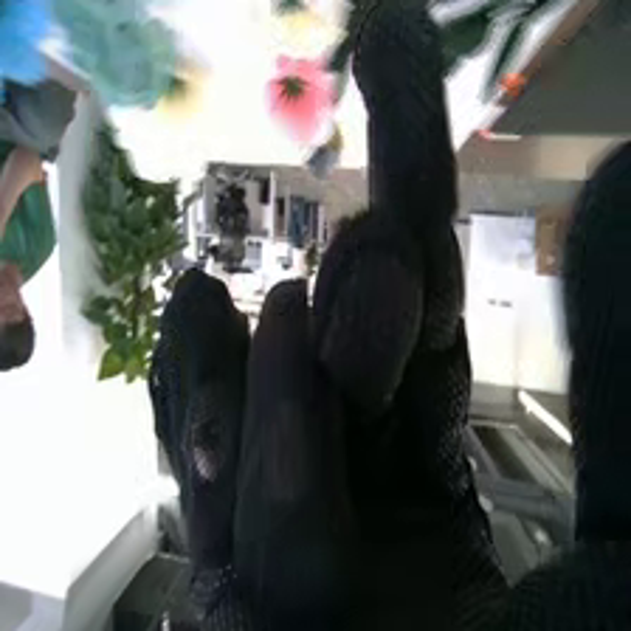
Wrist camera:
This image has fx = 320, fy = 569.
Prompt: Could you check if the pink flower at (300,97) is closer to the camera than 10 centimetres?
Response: no

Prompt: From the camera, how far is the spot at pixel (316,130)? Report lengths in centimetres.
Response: Looks like 19.6 centimetres.

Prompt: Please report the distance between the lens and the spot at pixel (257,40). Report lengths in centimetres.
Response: The depth is 17.2 centimetres.

